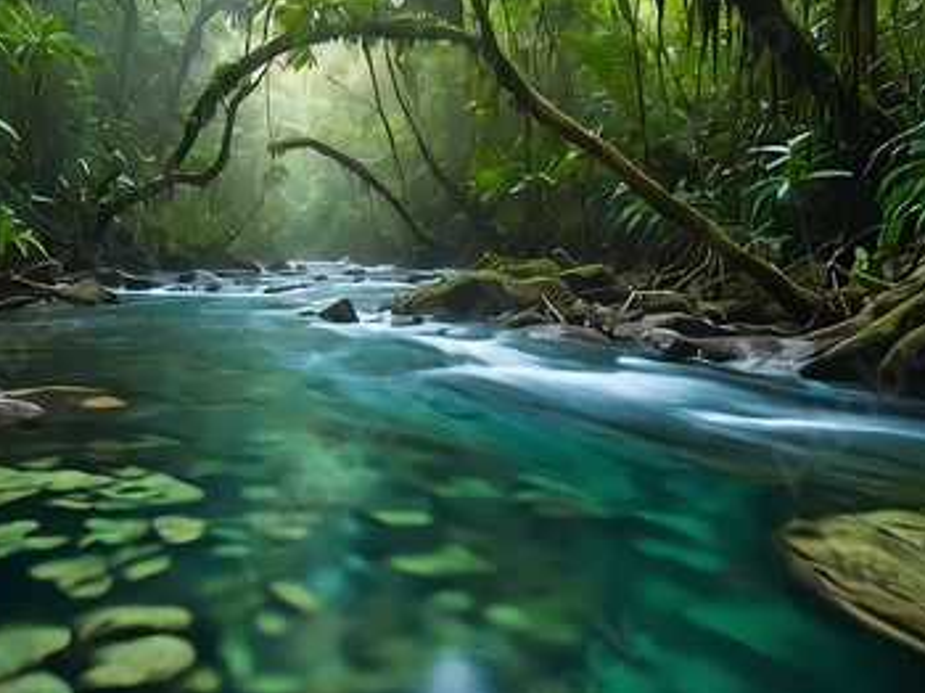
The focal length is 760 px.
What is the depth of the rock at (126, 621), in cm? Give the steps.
Edge pixels: (73, 626), (192, 613)
Real size ~ 25.0 cm
Size in the image = sqrt((192 - 73)**2 + (626 - 613)**2) = 120 px
Distance from the camera = focal length * real size / size in the image = 760 * 25.0 / 120 = 158.3 cm
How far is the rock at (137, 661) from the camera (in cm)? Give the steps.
Edge pixels: (79, 678), (195, 660)
Real size ~ 22.0 cm
Size in the image = sqrt((195 - 79)**2 + (678 - 660)**2) = 117 px
Distance from the camera = focal length * real size / size in the image = 760 * 22.0 / 117 = 142.9 cm
